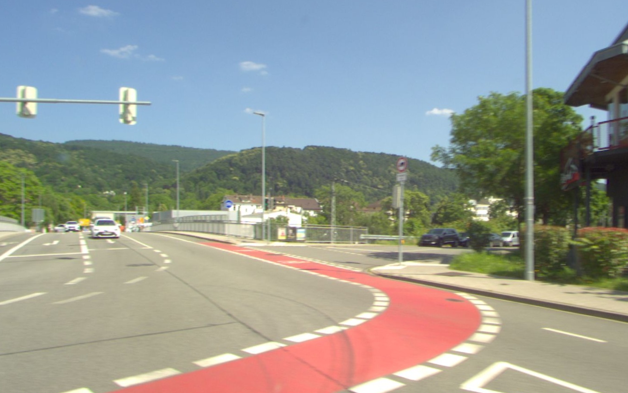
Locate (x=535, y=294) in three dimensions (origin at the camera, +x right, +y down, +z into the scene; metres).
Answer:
(5.01, 2.12, 9.81)

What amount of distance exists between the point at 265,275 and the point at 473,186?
11.7 m

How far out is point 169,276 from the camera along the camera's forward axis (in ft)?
42.9

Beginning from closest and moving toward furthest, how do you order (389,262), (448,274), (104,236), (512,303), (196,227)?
(512,303) → (448,274) → (389,262) → (104,236) → (196,227)

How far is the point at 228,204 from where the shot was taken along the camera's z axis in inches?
1381

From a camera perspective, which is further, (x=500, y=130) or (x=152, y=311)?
(x=500, y=130)

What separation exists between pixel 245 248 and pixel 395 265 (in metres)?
11.3

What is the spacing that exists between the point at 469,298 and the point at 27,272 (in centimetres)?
1294

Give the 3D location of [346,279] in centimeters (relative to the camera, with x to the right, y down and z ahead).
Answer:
(95, 232, 1301)

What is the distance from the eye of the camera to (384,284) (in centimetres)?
1217

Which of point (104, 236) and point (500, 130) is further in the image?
point (104, 236)

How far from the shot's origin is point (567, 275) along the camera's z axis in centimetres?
1171

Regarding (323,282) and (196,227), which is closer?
(323,282)

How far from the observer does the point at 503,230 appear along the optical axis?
5316 cm

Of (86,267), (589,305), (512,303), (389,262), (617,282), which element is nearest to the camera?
(589,305)

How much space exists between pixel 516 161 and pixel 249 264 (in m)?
11.6

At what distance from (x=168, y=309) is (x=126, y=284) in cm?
379

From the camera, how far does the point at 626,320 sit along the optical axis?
24.5ft

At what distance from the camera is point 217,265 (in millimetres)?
16423

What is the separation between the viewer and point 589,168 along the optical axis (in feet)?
53.8

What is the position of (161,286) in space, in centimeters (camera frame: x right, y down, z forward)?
(-356, 205, 1082)

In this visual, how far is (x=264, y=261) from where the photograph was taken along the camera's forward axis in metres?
18.7

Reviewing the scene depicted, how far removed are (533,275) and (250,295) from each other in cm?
768
